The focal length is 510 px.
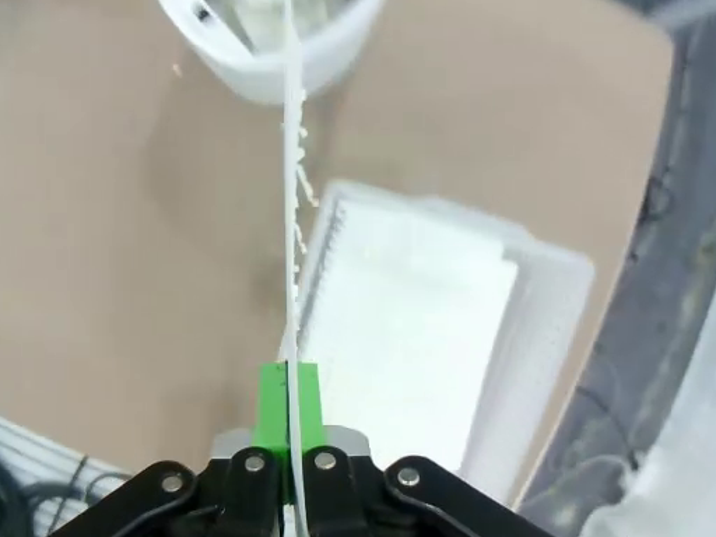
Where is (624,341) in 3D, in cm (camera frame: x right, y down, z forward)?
(81.1, 21.7, 139.2)

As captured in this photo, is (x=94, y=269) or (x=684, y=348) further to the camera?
(x=684, y=348)

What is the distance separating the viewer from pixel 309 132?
0.406 m

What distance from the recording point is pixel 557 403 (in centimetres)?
45.7

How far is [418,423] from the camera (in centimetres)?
44.0

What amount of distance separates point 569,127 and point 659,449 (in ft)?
4.386

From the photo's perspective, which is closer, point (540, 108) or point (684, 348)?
point (540, 108)

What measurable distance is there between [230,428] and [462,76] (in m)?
0.371

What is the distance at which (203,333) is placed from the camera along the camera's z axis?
16.51 inches

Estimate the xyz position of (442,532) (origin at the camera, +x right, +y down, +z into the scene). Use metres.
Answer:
(0.017, 0.052, 0.091)

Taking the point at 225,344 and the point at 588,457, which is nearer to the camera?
the point at 225,344

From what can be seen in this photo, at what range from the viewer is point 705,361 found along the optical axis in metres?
1.297

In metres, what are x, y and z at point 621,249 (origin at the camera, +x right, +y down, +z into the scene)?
(0.251, -0.019, 0.440)

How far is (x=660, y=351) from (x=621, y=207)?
1244 millimetres

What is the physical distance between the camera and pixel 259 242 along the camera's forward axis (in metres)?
0.413

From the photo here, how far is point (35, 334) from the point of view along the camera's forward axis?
407 mm

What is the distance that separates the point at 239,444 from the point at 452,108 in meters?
0.363

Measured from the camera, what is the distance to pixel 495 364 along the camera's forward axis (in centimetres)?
43.6

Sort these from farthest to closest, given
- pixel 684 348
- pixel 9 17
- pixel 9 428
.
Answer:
pixel 684 348 → pixel 9 428 → pixel 9 17

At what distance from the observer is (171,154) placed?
1.307 ft

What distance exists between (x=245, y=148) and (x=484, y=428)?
0.318m

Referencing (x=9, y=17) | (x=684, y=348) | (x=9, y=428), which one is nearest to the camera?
(x=9, y=17)

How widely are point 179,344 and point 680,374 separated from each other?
156.6cm
